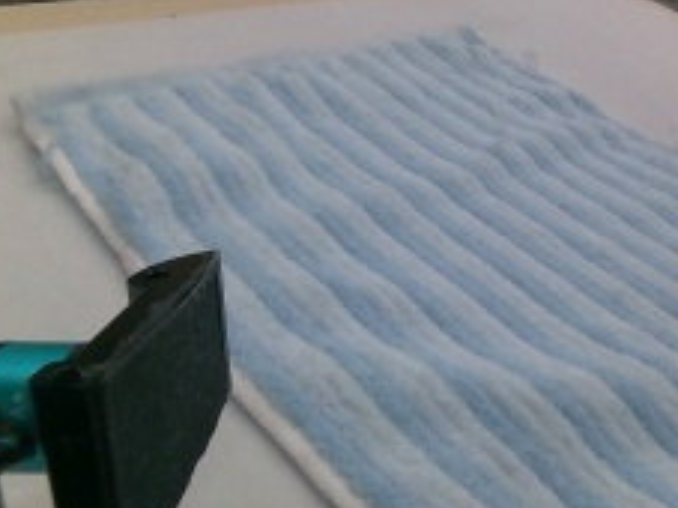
**Question:** Please report the distance between the lens and pixel (330, 363). Tell me briefly.
**Answer:** Approximately 18.3 cm.

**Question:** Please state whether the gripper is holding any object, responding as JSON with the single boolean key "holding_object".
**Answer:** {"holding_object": false}

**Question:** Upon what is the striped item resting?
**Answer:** The striped item is resting on a pale, flat surface.

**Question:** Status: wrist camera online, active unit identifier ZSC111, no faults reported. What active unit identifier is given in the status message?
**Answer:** The active unit identifier given is ZSC111.

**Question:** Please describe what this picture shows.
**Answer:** The picture shows a light blue, ridged cloth with a white edge spread on a pale surface, with a black gripper finger and a teal part visible at the lower left.

**Question:** Which is the far one, the towel at (473, 246) or pixel (132, 488)? Answer in a sentence.
**Answer:** My answer is the towel at (473, 246).

